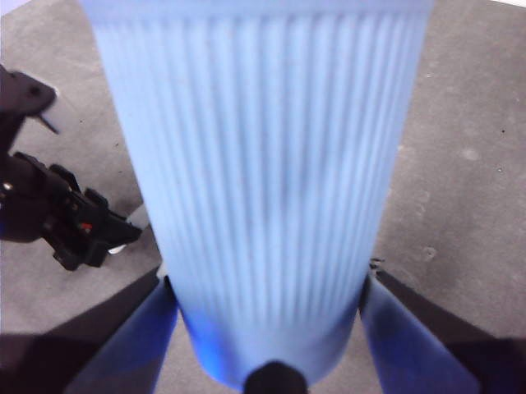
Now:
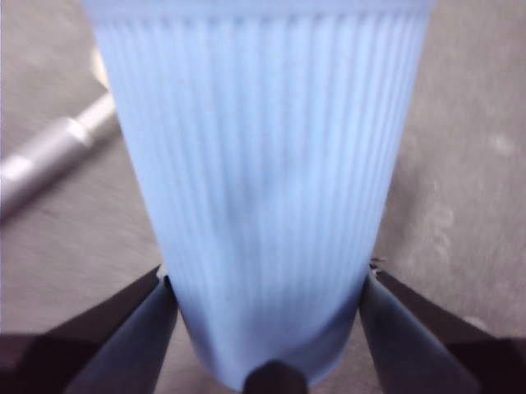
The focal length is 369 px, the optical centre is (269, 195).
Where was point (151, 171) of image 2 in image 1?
moved
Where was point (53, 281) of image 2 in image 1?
hidden
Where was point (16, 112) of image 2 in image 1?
hidden
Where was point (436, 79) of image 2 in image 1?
[435, 108]
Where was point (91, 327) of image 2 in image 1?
on the gripper
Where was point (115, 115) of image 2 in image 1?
hidden
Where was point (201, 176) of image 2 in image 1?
moved
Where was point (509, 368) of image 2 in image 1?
on the gripper
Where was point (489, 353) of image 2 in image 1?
on the gripper
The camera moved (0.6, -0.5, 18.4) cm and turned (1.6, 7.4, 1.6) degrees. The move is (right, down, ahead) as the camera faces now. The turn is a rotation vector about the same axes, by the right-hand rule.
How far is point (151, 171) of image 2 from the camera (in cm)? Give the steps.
Same point in image 1: it moved, so can't triangulate
Depth by eye ≈ 7.7 cm
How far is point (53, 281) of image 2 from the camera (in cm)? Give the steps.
Same point in image 1: hidden, so can't triangulate
Depth by eye ≈ 18.9 cm
